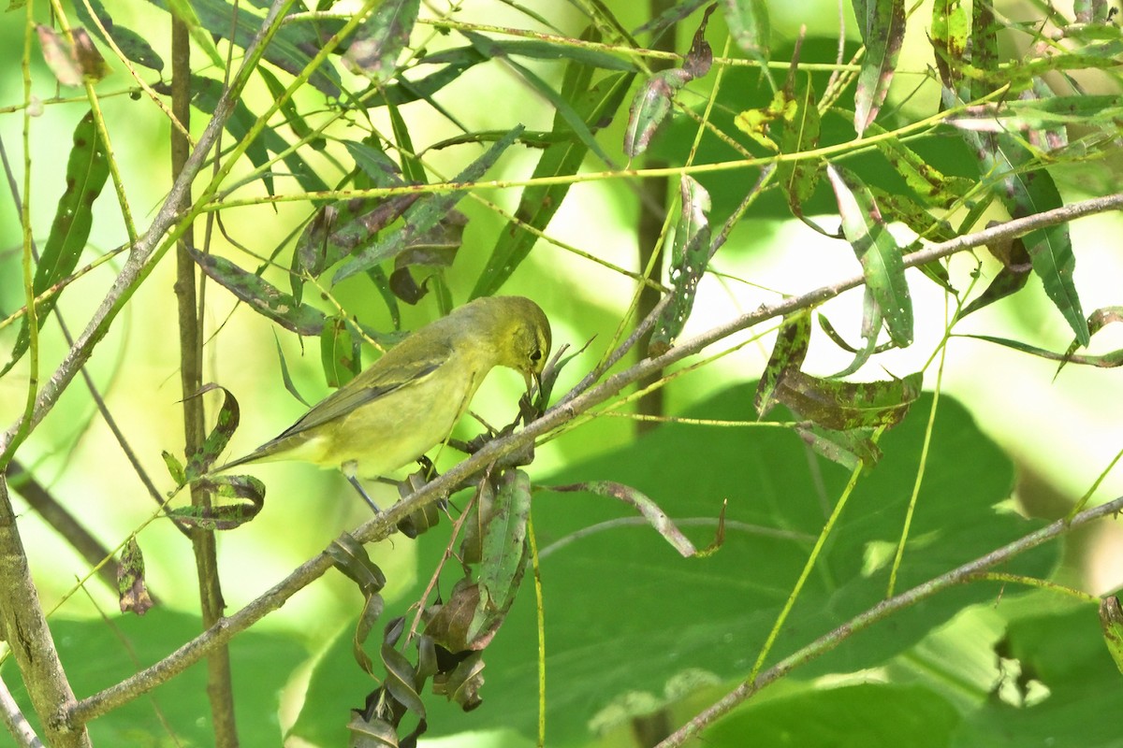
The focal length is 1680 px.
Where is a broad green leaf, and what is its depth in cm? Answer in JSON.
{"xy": [552, 165], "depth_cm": 54.6}
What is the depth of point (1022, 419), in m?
0.773
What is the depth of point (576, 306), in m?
0.785
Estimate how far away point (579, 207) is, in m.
0.816
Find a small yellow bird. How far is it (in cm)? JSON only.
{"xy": [414, 390], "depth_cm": 60.8}
